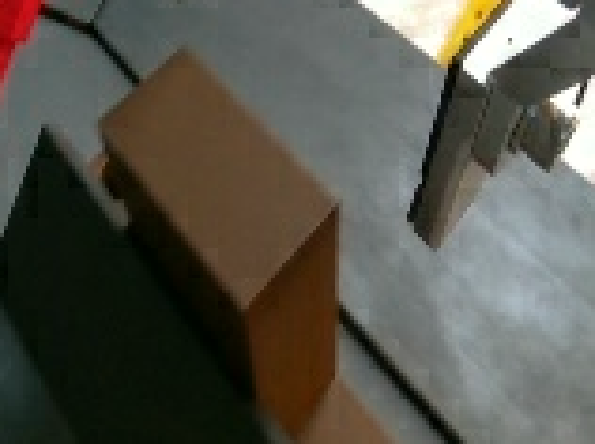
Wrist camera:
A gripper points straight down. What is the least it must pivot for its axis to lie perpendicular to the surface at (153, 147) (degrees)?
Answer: ~50 deg
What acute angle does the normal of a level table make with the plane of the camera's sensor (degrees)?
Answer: ~14 deg
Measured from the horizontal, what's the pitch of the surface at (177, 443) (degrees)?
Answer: ~89 deg
